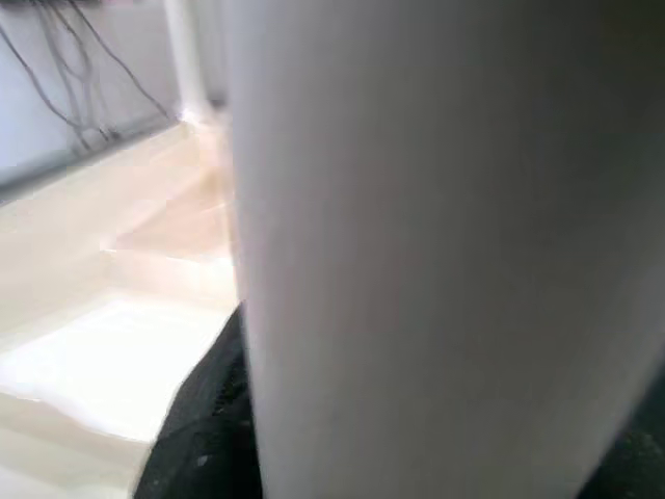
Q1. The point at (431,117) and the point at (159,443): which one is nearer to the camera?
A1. point at (431,117)

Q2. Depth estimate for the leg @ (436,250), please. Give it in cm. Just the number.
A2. 4.7

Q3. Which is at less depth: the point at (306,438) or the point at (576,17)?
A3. point at (576,17)

